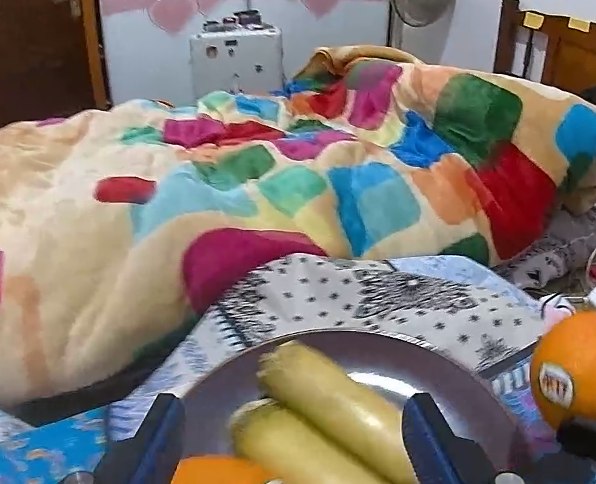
the dark round plate at pixel (463,392) observed depth: 20.8 cm
the colourful quilt at pixel (226,212) camera range: 43.9 cm
point (537,17) z-depth: 116.3 cm
point (557,184) camera range: 50.2 cm
nearest pick (point (421,205), point (207,403)): point (207,403)
extra depth of point (502,35) over point (44,316): 98.6 cm
point (15,31) distance from lens: 174.0 cm
the dark round plate at pixel (463,392) to the colourful quilt at pixel (226,212) straight line: 30.8 cm
